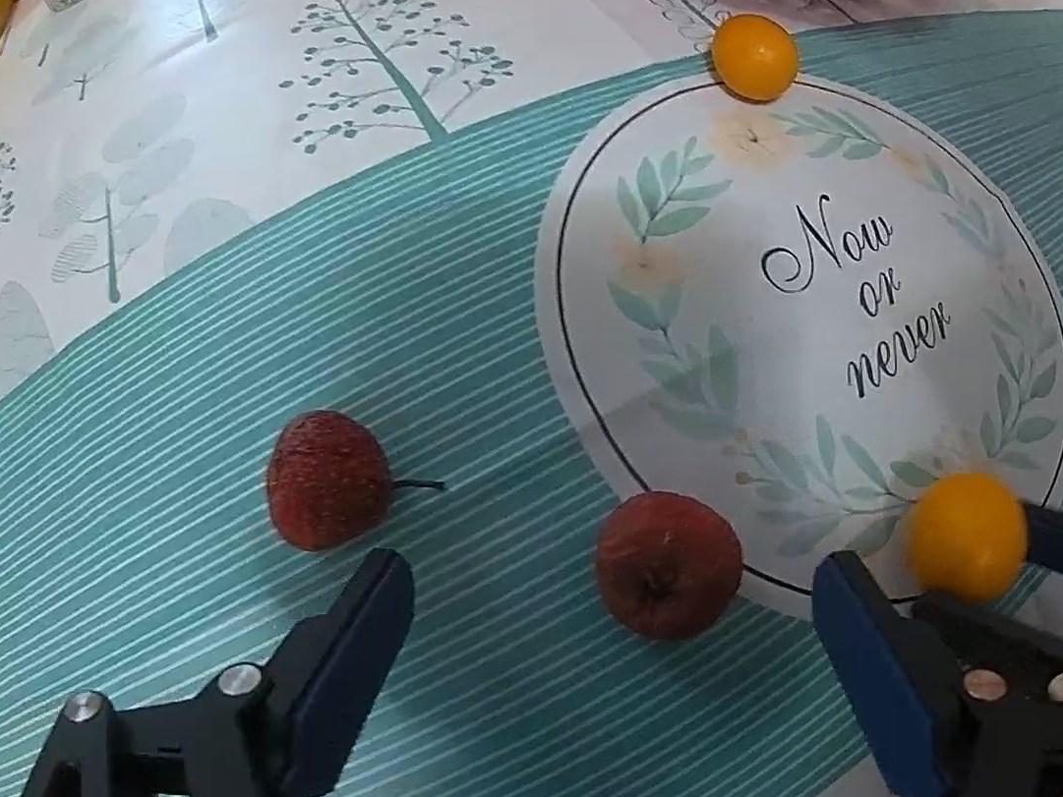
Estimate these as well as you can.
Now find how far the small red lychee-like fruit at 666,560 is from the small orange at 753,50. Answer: Close to 16.9 cm.
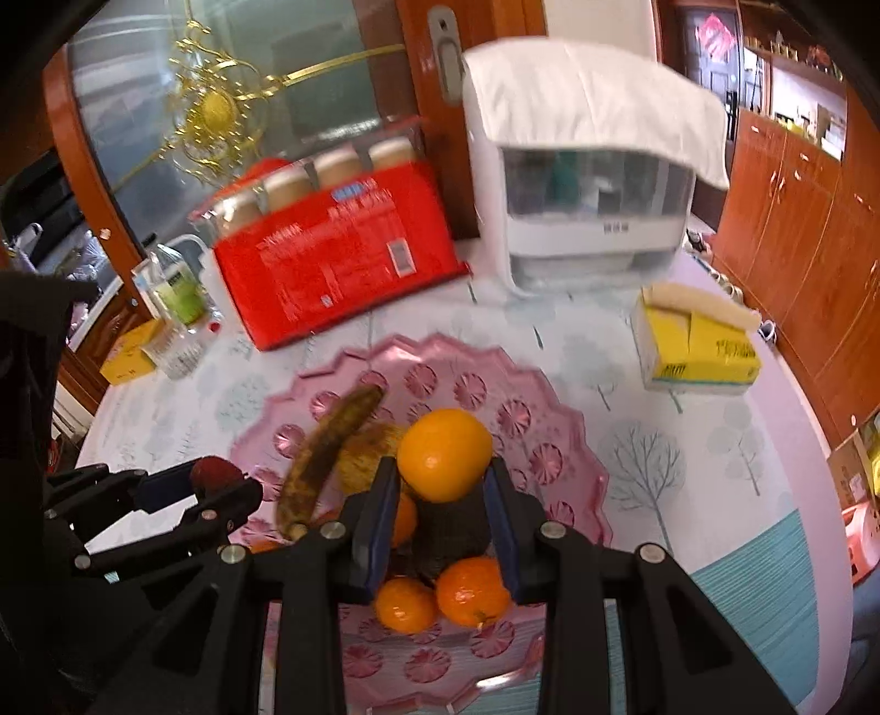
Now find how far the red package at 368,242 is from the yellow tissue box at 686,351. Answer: Close to 35.2 cm.
